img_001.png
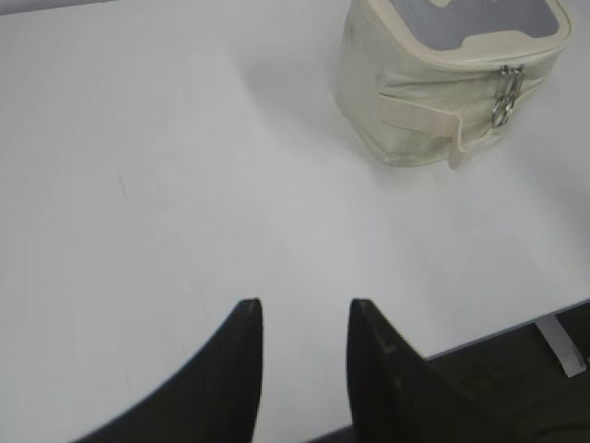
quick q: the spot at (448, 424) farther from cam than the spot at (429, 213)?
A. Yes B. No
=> B
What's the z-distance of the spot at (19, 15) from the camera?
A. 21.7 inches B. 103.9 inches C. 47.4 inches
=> A
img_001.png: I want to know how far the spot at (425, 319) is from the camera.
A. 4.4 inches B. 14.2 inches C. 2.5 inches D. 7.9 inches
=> B
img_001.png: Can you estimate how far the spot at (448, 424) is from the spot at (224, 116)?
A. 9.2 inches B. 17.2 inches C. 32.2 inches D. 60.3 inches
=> B
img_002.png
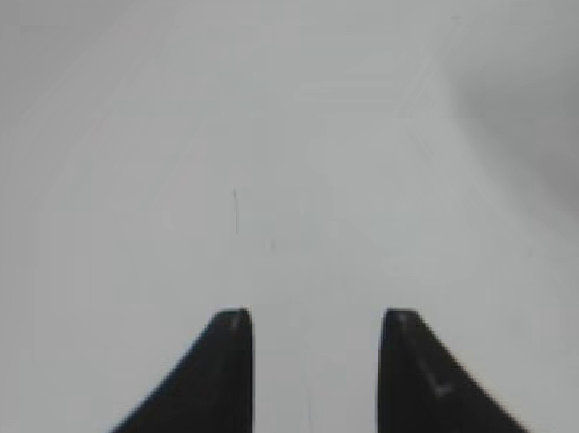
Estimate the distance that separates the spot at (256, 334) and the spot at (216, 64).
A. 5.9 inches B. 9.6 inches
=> B
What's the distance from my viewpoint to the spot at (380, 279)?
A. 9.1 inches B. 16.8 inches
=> B
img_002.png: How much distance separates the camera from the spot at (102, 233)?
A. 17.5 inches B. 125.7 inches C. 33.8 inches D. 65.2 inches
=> A
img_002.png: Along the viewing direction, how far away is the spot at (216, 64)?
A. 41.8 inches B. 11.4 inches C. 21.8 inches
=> C
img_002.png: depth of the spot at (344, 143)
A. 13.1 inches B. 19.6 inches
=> B
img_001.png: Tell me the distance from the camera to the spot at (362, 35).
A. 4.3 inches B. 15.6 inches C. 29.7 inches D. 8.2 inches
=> B
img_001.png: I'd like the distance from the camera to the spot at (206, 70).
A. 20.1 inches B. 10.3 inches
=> A
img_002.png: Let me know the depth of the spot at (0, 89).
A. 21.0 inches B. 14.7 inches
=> A
